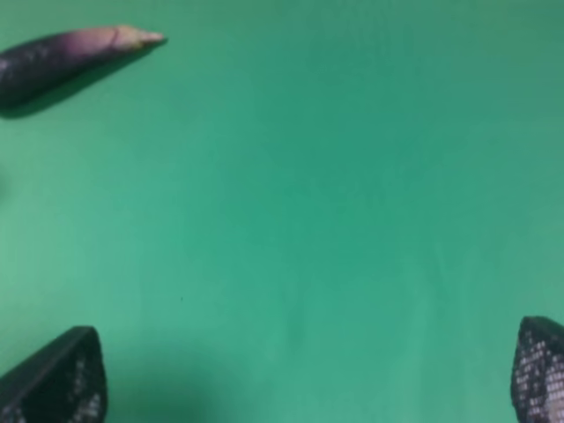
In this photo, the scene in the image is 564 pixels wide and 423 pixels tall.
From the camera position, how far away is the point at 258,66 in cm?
49.9

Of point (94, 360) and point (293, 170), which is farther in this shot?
point (293, 170)

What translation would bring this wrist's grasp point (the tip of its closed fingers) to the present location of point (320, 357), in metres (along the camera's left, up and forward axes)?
(-0.024, -0.071, 0.259)

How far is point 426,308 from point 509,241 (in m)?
0.08

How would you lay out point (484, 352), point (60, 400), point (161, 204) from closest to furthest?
1. point (60, 400)
2. point (484, 352)
3. point (161, 204)

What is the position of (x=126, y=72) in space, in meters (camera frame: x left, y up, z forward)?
(0.147, 0.136, 0.512)

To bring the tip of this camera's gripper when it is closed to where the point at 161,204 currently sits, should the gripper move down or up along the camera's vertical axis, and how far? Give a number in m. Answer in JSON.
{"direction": "up", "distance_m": 0.039}

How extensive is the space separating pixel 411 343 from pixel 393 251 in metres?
0.07

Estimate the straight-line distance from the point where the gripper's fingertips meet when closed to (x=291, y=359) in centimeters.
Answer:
27.1

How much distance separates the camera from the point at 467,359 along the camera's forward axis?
1.203 ft

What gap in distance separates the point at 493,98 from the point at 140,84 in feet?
1.04

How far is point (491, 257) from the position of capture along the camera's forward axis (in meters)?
0.40

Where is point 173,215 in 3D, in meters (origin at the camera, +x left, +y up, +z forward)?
(0.089, 0.000, 0.441)

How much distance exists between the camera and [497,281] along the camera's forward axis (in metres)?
0.39

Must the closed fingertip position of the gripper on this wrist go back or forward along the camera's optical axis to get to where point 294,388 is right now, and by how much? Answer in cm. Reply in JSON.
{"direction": "forward", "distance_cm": 25.2}

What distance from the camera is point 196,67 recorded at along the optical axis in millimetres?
507

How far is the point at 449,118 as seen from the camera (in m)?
0.45

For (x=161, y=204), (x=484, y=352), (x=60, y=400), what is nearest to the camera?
(x=60, y=400)

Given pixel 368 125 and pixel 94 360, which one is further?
pixel 368 125

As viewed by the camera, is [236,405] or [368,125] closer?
[236,405]

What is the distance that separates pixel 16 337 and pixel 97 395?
34.2cm

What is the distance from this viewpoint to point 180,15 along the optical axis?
21.12 inches

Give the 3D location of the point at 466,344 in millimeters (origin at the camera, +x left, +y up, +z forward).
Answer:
(-130, -90, 371)

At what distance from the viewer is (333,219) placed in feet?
1.39

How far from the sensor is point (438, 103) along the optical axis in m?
0.46

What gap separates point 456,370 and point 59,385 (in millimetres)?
323
